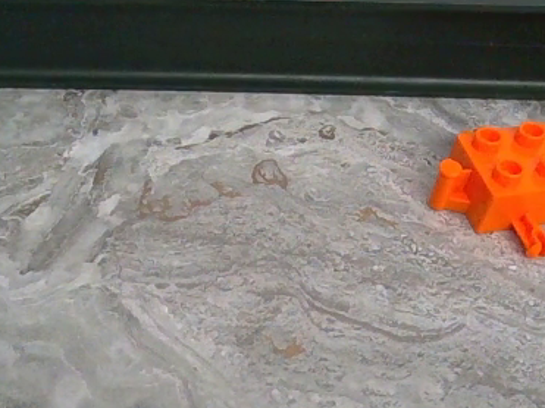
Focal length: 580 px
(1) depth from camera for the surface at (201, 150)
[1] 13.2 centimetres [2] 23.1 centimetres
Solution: 2
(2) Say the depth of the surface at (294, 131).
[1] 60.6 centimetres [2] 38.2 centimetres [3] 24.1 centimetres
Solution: 3
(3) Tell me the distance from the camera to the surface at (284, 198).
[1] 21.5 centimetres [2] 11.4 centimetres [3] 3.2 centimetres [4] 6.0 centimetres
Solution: 1
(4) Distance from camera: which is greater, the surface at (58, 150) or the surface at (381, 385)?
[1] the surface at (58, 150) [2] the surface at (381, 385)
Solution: 1
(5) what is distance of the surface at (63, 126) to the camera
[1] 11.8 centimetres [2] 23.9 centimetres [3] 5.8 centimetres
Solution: 2
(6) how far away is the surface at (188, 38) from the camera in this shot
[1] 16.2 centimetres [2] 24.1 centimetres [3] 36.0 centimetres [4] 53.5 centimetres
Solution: 2
